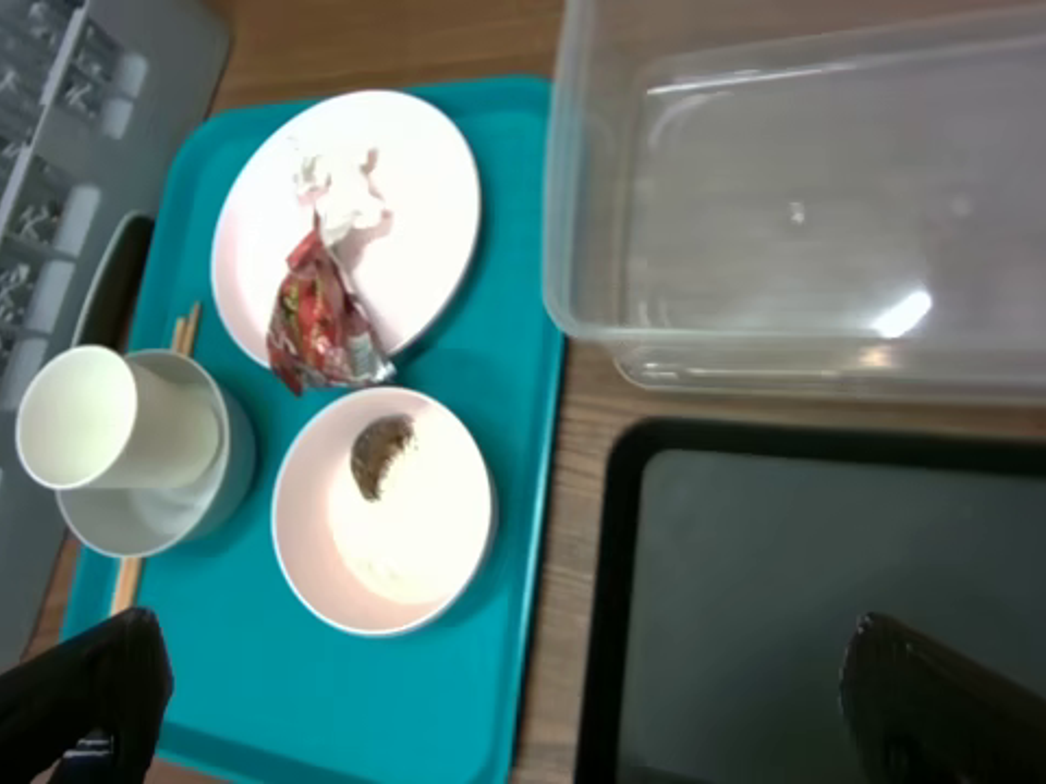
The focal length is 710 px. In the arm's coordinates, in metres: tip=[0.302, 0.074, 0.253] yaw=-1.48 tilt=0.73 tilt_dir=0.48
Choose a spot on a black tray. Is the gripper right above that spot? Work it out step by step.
Black tray: pixel (1023, 545)
Spot straight below the gripper: (681, 587)
Gap right in the picture: about 0.140 m
Gap up in the picture: about 0.018 m
Picture right, in the arm's axes = (cos(yaw), sin(yaw)) = (cos(-1.48), sin(-1.48)) = (0.091, -0.996)
Picture up, in the arm's axes = (-sin(yaw), cos(yaw)) = (0.996, 0.091)
Move = gap right * picture right + gap up * picture up = 0.140 * (0.091, -0.996) + 0.018 * (0.996, 0.091) = (0.031, -0.138) m
New position = tip + move = (0.302, 0.074) + (0.031, -0.138) = (0.333, -0.064) m
Distance to move = sqrt(0.031^2 + (-0.138)^2) = 0.141 m
Lined up (within 0.02 m)? 0.141 >= 0.02, so no
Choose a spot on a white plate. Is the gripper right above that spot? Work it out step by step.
White plate: pixel (408, 271)
Spot straight below the gripper: (681, 587)
Gap right in the picture: about -0.147 m
Gap up in the picture: about 0.177 m
Picture right, in the arm's axes = (cos(yaw), sin(yaw)) = (cos(-1.48), sin(-1.48)) = (0.091, -0.996)
Picture up, in the arm's axes = (-sin(yaw), cos(yaw)) = (0.996, 0.091)
Move = gap right * picture right + gap up * picture up = -0.147 * (0.091, -0.996) + 0.177 * (0.996, 0.091) = (0.163, 0.163) m
New position = tip + move = (0.302, 0.074) + (0.163, 0.163) = (0.465, 0.237) m
Distance to move = sqrt(0.163^2 + 0.163^2) = 0.231 m
Lined up (within 0.02 m)? 0.231 >= 0.02, so no
